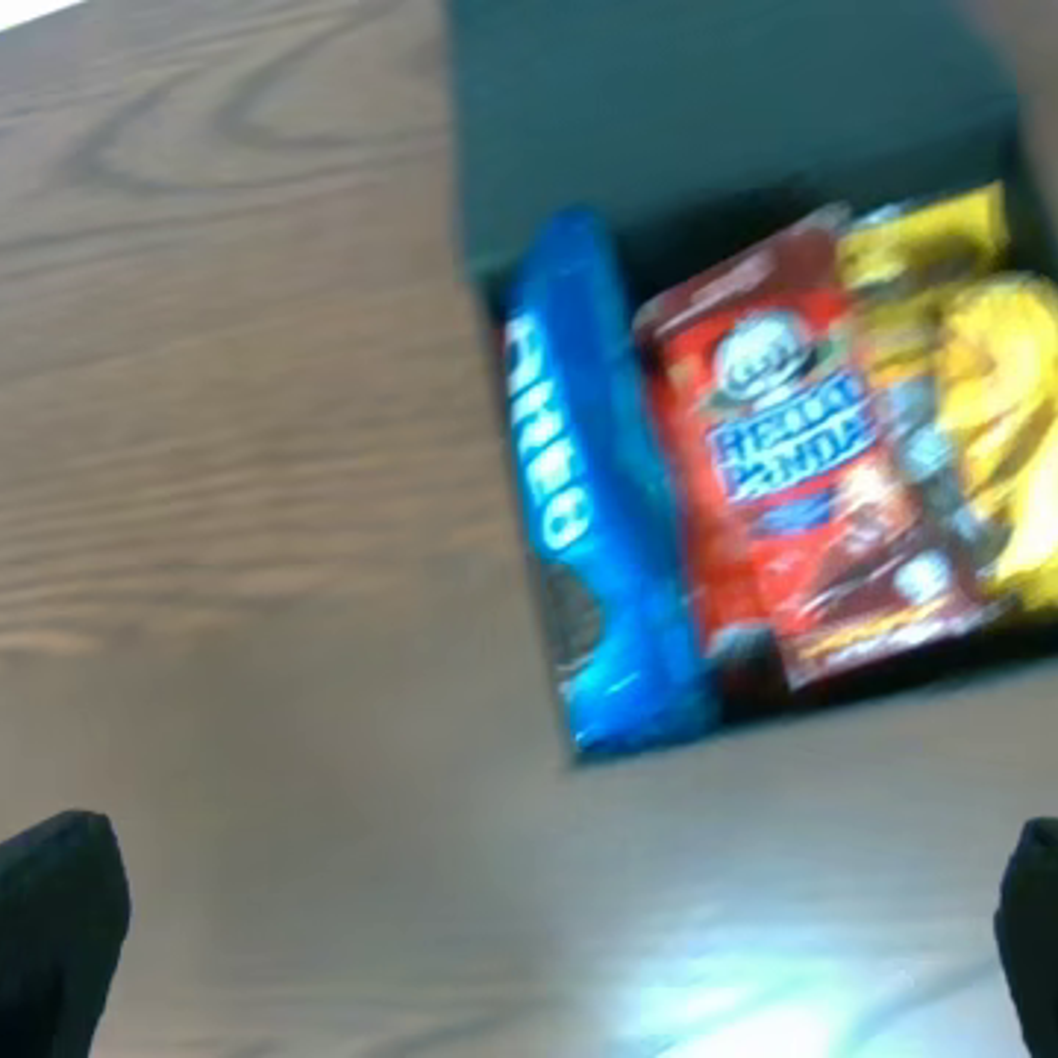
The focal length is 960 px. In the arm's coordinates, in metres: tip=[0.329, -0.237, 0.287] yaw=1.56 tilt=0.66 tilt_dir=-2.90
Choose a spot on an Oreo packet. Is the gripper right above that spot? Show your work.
Oreo packet: pixel (595, 480)
Going straight down, the gripper lands at: (693, 749)
Gap right in the image ≈ -0.026 m
Gap up in the image ≈ 0.088 m
Image right, in the arm's axes = (cos(yaw), sin(yaw)) = (cos(1.56), sin(1.56)) = (0.011, 1.000)
Image up, in the arm's axes = (-sin(yaw), cos(yaw)) = (-1.000, 0.011)
Move = gap right * image right + gap up * image up = -0.026 * (0.011, 1.000) + 0.088 * (-1.000, 0.011) = (-0.088, -0.025) m
Target = tip + move = (0.329, -0.237) + (-0.088, -0.025) = (0.241, -0.262) m
Length of the move = sqrt((-0.088)^2 + (-0.025)^2) = 0.091 m
Lined up (within 0.02 m)? 0.091 >= 0.02, so no
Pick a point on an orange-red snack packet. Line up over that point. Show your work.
Orange-red snack packet: pixel (818, 533)
Going straight down, the gripper lands at: (693, 749)
Gap right in the image ≈ 0.044 m
Gap up in the image ≈ 0.072 m
Image right, in the arm's axes = (cos(yaw), sin(yaw)) = (cos(1.56), sin(1.56)) = (0.011, 1.000)
Image up, in the arm's axes = (-sin(yaw), cos(yaw)) = (-1.000, 0.011)
Move = gap right * image right + gap up * image up = 0.044 * (0.011, 1.000) + 0.072 * (-1.000, 0.011) = (-0.072, 0.045) m
Target = tip + move = (0.329, -0.237) + (-0.072, 0.045) = (0.257, -0.192) m
Length of the move = sqrt((-0.072)^2 + 0.045^2) = 0.085 m
Lined up to begin with (within 0.02 m)? 0.085 >= 0.02, so no
